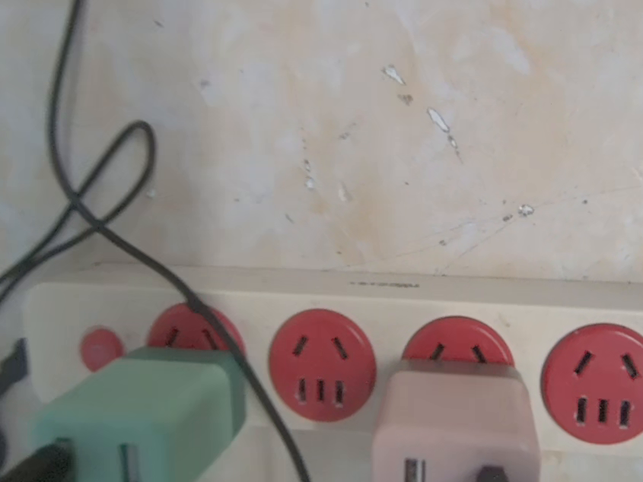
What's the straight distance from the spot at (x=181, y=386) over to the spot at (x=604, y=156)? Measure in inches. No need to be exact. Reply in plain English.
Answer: Measured in 3D, the distance from the spot at (x=181, y=386) to the spot at (x=604, y=156) is 6 in.
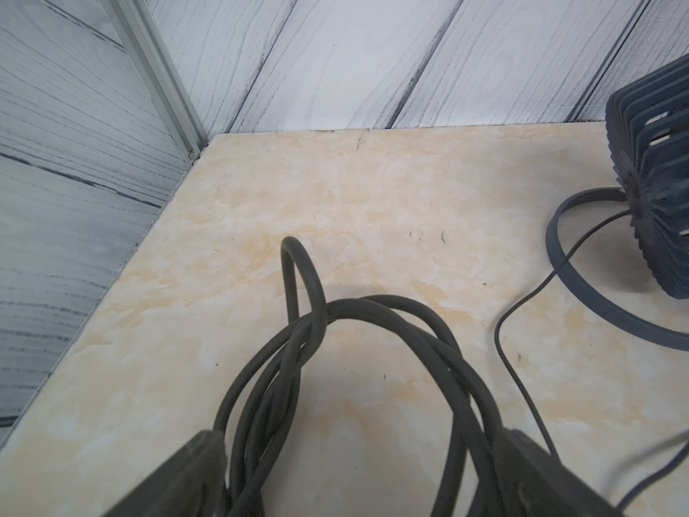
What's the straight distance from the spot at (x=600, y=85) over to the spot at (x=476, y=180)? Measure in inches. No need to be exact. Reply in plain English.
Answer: Measured in 3D, the distance from the spot at (x=600, y=85) to the spot at (x=476, y=180) is 7 in.
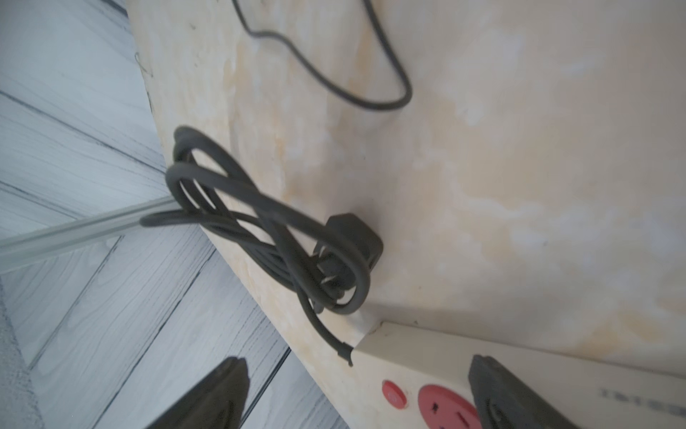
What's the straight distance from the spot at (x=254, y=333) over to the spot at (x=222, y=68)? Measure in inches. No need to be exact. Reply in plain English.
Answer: Measured in 3D, the distance from the spot at (x=254, y=333) to the spot at (x=222, y=68) is 12 in.
